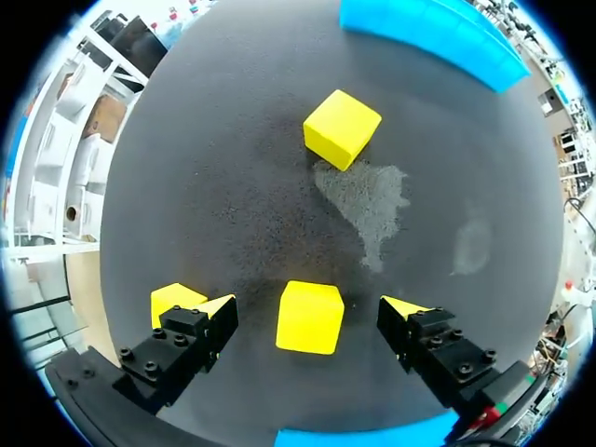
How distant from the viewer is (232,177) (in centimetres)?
11.8

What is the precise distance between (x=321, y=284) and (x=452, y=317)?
76mm

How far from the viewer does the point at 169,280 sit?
0.117 meters

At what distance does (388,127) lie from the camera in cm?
11.6

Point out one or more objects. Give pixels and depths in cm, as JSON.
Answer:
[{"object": "small yellow cube", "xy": [309, 319], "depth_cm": 8.5}, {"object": "black tabletop", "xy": [280, 206], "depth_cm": 11.6}]

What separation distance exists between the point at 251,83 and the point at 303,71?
41 mm

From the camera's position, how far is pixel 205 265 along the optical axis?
11.7 cm

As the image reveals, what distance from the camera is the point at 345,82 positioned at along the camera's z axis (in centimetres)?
11.7

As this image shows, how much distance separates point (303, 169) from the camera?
0.382 ft

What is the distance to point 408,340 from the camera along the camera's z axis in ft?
0.229

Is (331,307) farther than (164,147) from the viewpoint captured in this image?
No

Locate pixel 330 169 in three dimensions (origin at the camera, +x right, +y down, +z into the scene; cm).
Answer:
(1.4, -3.6, 11.6)

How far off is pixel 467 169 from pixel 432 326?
0.126 metres

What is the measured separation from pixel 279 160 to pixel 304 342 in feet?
0.343

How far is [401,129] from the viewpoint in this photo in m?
0.115

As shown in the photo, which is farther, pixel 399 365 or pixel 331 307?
pixel 399 365

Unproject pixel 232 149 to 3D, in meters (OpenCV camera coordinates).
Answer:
(-0.050, -0.052, 0.118)

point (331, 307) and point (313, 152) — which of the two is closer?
point (331, 307)
